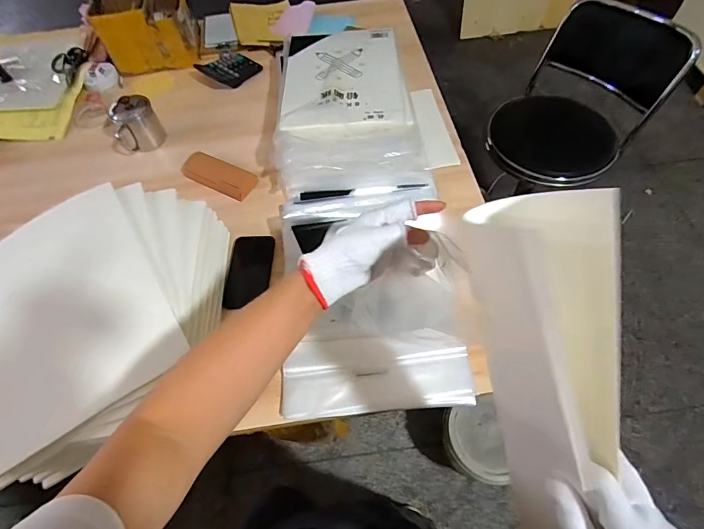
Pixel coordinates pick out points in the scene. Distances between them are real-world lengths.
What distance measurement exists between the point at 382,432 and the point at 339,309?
930mm

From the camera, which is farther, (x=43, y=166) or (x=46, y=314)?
(x=43, y=166)

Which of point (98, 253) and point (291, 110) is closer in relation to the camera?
point (98, 253)

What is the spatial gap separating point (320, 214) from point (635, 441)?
4.064 feet

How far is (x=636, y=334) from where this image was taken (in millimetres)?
1546

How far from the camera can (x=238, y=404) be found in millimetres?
375

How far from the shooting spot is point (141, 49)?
3.468ft

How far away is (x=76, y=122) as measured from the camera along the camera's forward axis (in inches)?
38.95

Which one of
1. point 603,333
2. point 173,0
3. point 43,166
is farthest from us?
point 173,0

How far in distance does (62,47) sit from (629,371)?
2.19 meters

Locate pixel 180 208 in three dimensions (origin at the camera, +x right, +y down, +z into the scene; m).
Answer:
(-0.290, -0.094, 0.671)

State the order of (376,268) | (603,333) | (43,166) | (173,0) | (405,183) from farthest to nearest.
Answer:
1. (173,0)
2. (43,166)
3. (405,183)
4. (376,268)
5. (603,333)

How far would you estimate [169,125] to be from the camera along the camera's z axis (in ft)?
3.28

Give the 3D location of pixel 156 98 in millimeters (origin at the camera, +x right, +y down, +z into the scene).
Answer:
(-523, -443, 1057)

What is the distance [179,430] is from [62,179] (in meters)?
0.90

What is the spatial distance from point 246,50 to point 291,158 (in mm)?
549

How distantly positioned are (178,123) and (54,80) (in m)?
0.41

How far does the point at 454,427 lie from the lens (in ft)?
3.78

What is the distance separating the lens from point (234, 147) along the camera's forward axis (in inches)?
36.77

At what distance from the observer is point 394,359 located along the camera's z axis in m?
0.62

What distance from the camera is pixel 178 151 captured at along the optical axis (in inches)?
37.20

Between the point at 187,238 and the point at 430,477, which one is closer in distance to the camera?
the point at 187,238

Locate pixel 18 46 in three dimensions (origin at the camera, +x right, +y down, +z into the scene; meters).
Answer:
(-1.002, -0.654, 1.188)
